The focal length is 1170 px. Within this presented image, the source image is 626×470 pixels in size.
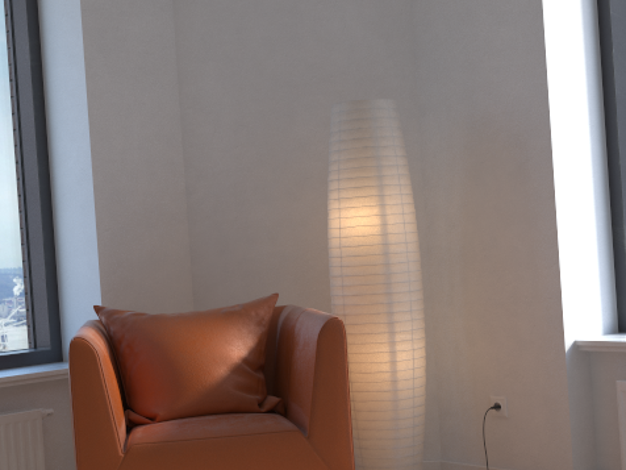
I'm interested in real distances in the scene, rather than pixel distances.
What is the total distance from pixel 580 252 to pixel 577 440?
701 millimetres

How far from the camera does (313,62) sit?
16.0ft

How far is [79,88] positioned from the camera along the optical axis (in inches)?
183

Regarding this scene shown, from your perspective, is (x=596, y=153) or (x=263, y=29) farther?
(x=263, y=29)

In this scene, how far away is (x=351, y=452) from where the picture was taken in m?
3.68

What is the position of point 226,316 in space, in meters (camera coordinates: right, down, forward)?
(-0.30, 0.29, 4.08)

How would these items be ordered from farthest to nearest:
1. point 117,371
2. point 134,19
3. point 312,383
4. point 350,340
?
point 134,19 → point 350,340 → point 117,371 → point 312,383

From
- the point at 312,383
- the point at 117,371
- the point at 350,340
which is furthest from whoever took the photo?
the point at 350,340

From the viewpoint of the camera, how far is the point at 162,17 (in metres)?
4.87

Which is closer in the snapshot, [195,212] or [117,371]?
[117,371]

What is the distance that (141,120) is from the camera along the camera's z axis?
4.77m

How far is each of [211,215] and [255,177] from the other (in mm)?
248

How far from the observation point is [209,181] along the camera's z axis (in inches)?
193

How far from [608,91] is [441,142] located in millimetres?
669

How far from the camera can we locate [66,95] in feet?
15.5

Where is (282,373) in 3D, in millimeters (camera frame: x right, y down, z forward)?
(-110, 490, 4126)

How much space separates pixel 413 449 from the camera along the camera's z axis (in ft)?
14.4

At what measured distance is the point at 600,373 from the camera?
4.43 metres

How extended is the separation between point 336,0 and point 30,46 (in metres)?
1.29

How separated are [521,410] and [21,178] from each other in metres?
2.26

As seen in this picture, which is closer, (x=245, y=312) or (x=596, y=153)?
(x=245, y=312)

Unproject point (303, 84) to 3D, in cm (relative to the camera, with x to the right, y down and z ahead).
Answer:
(-4, -62, 487)

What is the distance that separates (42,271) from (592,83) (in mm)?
2336
